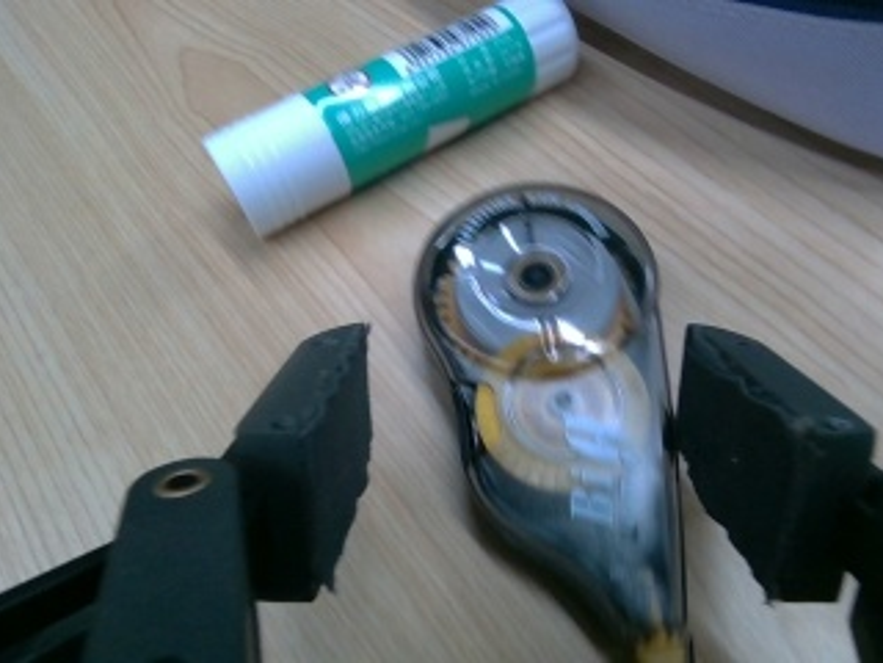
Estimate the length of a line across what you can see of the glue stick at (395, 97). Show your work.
Actual span ≈ 2.4 cm
Edge pixels: (377, 60), (423, 154)
Apparent span = √((423 − 377)² + (154 − 60)²) = 105 px
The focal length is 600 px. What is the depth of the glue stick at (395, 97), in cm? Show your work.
Distance = focal length × actual span ÷ apparent span = 600 × 2.4 ÷ 105 = 13.7 cm
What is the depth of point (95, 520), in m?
0.116
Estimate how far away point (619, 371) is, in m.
0.094
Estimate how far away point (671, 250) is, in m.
0.139
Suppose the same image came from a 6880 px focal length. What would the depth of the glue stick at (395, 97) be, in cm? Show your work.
Distance = focal length × actual span ÷ apparent span = 6880 × 2.4 ÷ 105 = 157.3 cm
